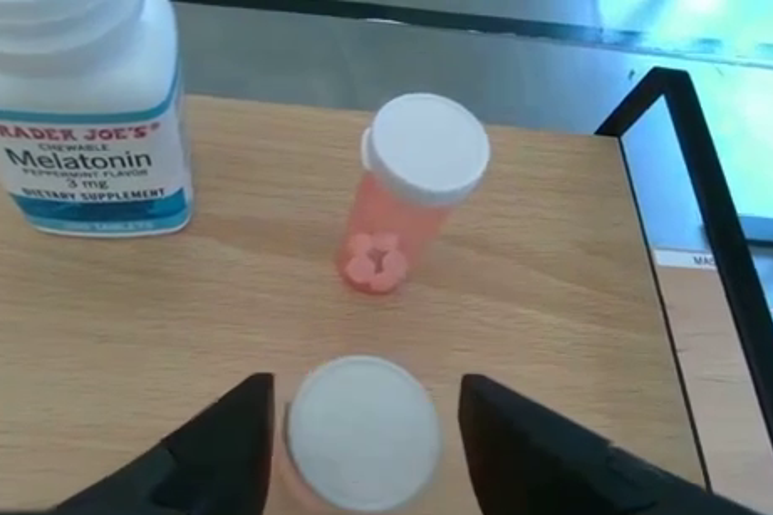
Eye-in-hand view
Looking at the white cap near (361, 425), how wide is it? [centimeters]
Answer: Roughly 2.5 centimeters
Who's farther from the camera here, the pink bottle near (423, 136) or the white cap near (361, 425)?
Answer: The pink bottle
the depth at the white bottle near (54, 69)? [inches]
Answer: Roughly 4.4 inches
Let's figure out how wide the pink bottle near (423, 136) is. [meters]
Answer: Roughly 0.024 meters
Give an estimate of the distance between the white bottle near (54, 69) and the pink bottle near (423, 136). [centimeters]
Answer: Roughly 7.8 centimeters
